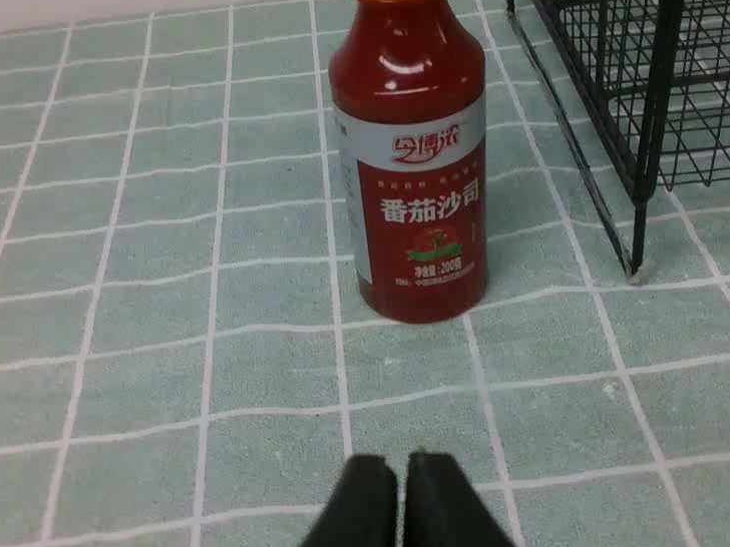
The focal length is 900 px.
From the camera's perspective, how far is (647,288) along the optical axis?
335mm

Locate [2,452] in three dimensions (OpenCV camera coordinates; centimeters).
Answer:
(-12.1, 6.0, 30.5)

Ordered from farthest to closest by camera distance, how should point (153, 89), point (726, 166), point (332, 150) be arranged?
point (153, 89) → point (332, 150) → point (726, 166)

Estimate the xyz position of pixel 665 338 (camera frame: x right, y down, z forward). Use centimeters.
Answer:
(10.5, 2.3, 31.4)

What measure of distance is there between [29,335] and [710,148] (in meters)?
0.293

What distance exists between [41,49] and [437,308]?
330 mm

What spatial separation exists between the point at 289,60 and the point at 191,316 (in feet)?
0.665

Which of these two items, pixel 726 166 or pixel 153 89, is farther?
pixel 153 89

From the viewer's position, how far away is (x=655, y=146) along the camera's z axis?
0.976 feet

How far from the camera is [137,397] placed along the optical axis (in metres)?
0.318

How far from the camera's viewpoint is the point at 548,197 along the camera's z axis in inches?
15.05

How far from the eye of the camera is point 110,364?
332mm

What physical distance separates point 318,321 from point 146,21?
295 mm

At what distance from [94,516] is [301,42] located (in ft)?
1.030

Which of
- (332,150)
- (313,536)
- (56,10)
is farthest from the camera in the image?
(56,10)

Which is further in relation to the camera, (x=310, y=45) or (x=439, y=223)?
(x=310, y=45)

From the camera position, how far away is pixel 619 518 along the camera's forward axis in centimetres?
26.3

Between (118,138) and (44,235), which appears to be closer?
(44,235)

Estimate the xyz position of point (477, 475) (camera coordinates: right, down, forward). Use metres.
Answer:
(0.035, 0.062, 0.278)

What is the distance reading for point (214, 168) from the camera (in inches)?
16.72

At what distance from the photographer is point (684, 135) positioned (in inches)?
16.08

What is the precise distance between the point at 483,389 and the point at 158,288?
139mm

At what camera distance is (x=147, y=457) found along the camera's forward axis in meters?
0.297
